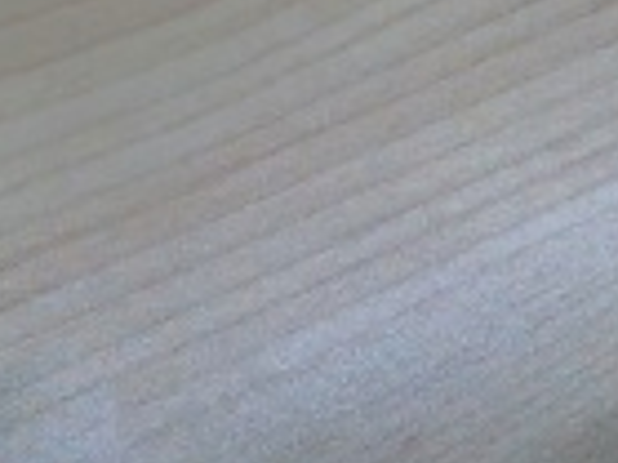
camera to the surface at (x=589, y=407) distance pls
Roughly is fine.
4 inches

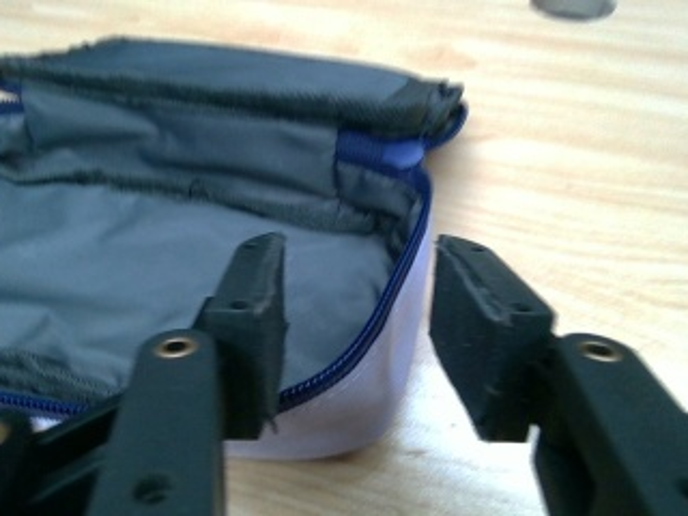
camera to the surface at (x=261, y=177) distance pls
Roughly is fine.
7 inches

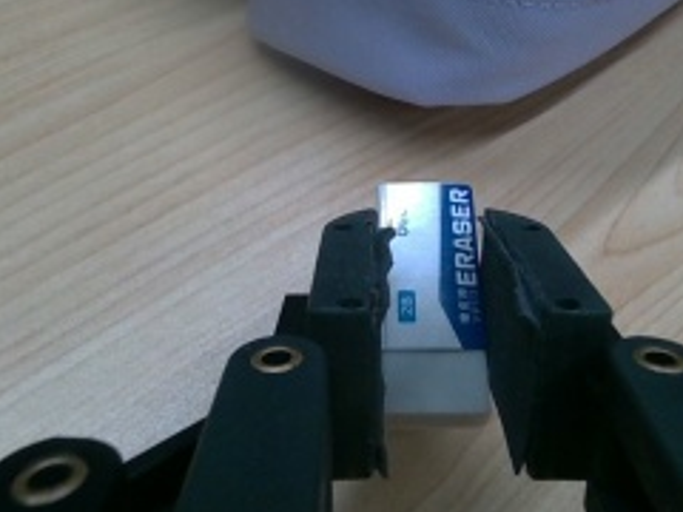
camera to the surface at (x=83, y=223) distance pls
Roughly is fine.
6 inches

